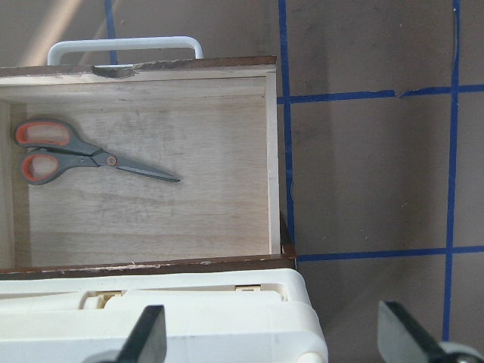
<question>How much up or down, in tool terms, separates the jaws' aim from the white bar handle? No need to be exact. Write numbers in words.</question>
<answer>up by seven inches</answer>
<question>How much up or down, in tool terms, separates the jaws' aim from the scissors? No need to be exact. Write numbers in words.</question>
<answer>up by three inches</answer>
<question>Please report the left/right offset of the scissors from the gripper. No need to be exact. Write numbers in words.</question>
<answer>left by nine inches</answer>
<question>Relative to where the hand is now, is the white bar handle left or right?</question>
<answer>left</answer>
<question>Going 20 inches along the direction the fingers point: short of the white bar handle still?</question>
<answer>no</answer>
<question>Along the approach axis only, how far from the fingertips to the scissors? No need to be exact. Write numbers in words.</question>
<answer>ten inches</answer>
